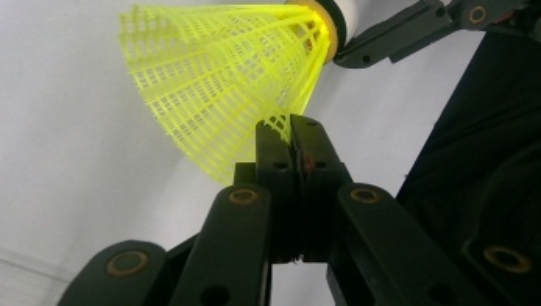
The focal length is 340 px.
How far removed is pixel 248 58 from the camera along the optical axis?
0.11 m

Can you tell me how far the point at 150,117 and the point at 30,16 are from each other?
66 millimetres

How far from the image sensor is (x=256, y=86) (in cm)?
10.8

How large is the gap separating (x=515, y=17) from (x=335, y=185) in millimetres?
89

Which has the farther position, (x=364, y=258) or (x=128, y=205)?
(x=128, y=205)

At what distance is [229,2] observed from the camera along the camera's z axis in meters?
0.17

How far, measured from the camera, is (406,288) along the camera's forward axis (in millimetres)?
51

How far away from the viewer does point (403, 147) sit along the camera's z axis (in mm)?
210

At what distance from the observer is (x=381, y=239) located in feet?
0.21

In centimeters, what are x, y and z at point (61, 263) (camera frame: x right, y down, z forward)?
(-10.7, 5.6, 16.9)

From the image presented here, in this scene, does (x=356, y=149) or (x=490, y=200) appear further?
(x=490, y=200)

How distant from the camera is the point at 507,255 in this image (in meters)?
0.06

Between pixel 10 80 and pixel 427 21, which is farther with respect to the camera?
pixel 10 80

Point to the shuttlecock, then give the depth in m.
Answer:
(234, 80), 0.109 m

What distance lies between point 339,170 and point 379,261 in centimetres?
3.4

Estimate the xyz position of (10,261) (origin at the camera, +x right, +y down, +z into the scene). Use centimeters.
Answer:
(-12.9, 5.4, 16.2)

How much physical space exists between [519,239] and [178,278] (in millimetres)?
295

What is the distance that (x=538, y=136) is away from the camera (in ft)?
0.91
